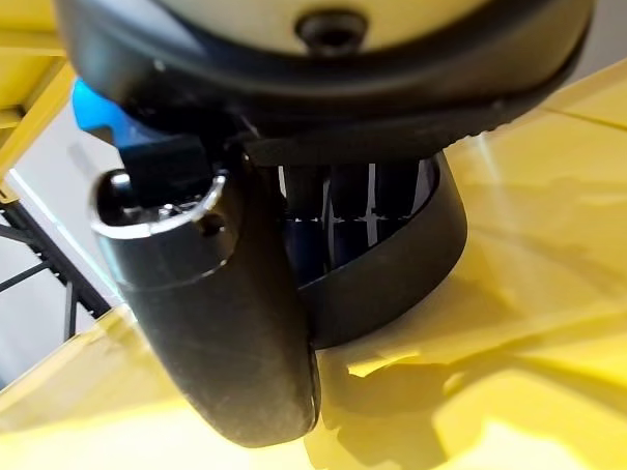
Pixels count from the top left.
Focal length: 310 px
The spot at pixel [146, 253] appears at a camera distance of 0.050 m.
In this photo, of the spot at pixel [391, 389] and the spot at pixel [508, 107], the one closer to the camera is the spot at pixel [508, 107].
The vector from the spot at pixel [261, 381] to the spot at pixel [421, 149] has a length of 0.062 m.
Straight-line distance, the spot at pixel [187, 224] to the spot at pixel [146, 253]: 0.009 m.
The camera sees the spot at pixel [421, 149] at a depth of 0.069 m.
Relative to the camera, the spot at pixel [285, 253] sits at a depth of 0.069 m.
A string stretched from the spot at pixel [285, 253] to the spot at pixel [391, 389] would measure 0.079 m.
